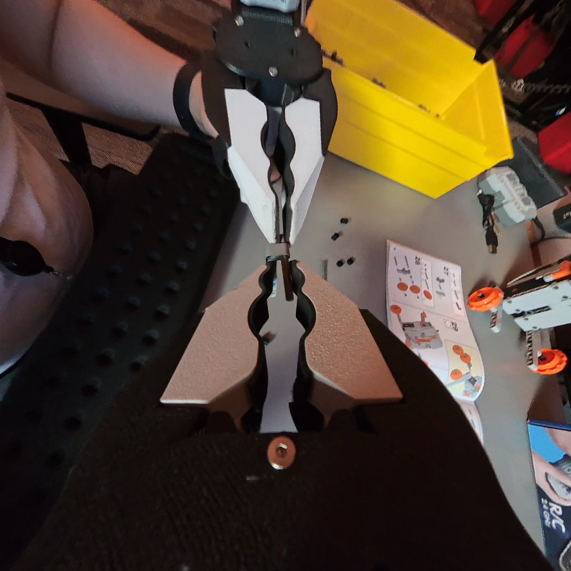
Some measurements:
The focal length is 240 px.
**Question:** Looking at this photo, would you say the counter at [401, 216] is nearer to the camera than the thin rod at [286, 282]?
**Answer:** nope

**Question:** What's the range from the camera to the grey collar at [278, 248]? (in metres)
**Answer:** I'd say 0.144 m.

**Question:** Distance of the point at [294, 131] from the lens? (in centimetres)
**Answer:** Roughly 15.4 cm.

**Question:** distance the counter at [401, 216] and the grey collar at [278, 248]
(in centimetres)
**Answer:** I get 28.9 cm.

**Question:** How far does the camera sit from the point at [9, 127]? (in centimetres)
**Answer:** The depth is 20.8 cm.

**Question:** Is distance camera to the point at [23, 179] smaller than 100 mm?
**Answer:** nope

